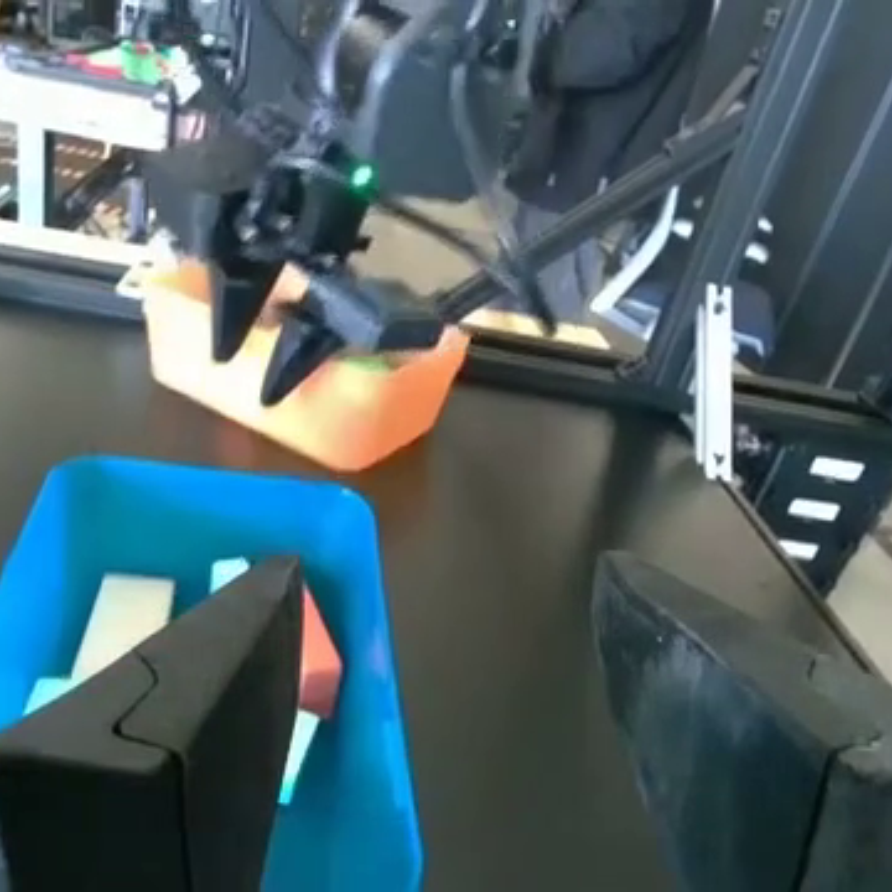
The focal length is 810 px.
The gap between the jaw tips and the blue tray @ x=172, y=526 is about 9.3 inches.
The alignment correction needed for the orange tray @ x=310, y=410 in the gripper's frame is 2.1 inches left and 3.2 inches down.
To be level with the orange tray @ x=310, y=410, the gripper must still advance 13.9 inches.
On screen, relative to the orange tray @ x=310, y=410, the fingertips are lower.
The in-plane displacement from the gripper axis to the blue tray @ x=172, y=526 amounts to 3.8 inches left and 3.3 inches down.
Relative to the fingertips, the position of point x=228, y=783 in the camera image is lower.
